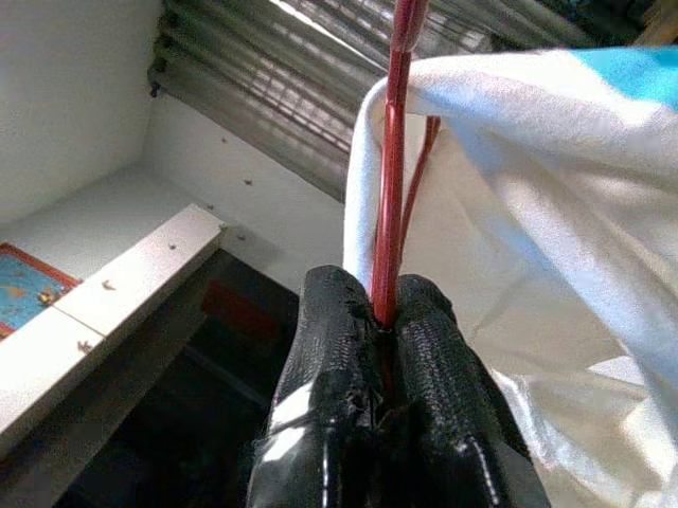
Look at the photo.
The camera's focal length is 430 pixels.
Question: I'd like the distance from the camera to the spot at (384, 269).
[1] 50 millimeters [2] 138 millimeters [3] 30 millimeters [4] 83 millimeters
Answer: [4]

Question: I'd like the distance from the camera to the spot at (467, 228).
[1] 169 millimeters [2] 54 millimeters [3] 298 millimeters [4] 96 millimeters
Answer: [1]

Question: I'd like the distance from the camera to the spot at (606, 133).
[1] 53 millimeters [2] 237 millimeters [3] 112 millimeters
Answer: [3]

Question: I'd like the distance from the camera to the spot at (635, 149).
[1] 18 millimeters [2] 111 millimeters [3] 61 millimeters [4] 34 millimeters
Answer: [2]

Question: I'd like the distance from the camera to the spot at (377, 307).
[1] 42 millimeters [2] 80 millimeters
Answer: [2]

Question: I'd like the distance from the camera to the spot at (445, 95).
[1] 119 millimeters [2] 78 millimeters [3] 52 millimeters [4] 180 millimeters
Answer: [1]

